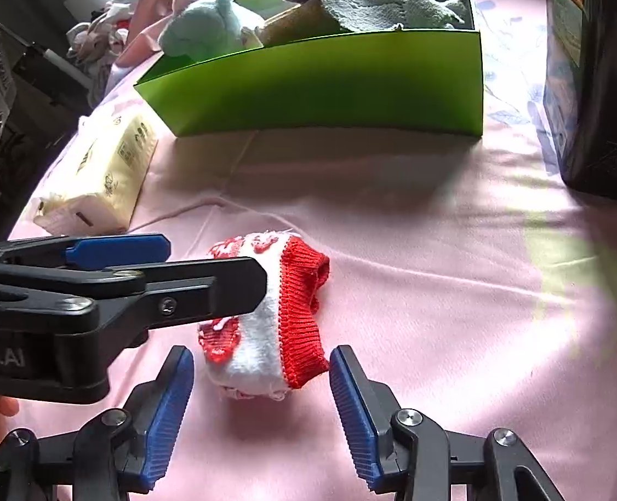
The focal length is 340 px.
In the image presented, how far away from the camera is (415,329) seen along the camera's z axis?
139mm

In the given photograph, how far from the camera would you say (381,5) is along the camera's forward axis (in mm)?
170

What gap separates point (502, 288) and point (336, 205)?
0.10 metres

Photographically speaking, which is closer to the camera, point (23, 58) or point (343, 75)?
point (343, 75)

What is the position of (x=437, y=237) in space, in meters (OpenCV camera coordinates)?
(0.064, -0.007, 0.159)

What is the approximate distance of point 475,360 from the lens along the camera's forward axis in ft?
0.40

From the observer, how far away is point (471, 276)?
0.14 metres

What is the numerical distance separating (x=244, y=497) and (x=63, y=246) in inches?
5.66

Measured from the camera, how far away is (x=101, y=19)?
1.659ft

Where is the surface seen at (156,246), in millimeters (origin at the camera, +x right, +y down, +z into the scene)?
(-83, -3, 173)

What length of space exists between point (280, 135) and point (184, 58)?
15.5cm

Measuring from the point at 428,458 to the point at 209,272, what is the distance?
79mm

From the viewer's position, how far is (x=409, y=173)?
18.6cm

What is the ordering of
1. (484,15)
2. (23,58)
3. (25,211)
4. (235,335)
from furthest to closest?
(23,58), (25,211), (484,15), (235,335)

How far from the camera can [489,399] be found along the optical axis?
4.35 inches

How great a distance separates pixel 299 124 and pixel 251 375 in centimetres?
18.5

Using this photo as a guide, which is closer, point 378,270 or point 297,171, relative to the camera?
point 378,270

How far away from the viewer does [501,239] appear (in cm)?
14.7

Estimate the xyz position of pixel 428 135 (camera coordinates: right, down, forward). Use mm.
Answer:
(78, -73, 197)

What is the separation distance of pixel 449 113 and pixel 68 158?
0.976 ft

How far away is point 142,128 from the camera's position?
11.06 inches

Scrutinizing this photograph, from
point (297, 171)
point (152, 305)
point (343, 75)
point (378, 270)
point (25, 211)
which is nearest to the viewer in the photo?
point (152, 305)

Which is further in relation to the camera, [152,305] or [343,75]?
[343,75]
